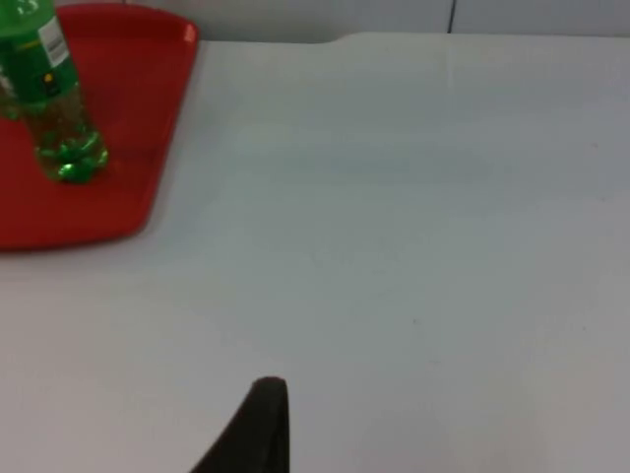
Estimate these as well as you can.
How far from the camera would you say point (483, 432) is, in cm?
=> Roughly 40.1 cm from the viewpoint.
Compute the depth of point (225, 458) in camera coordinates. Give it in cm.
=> Approximately 8.3 cm.
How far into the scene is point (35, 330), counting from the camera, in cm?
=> It's 46.3 cm away.
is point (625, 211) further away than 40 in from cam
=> No.
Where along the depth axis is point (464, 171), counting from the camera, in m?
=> That's 0.560 m.
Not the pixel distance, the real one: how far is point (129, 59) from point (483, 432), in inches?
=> It comes to 21.6 in.
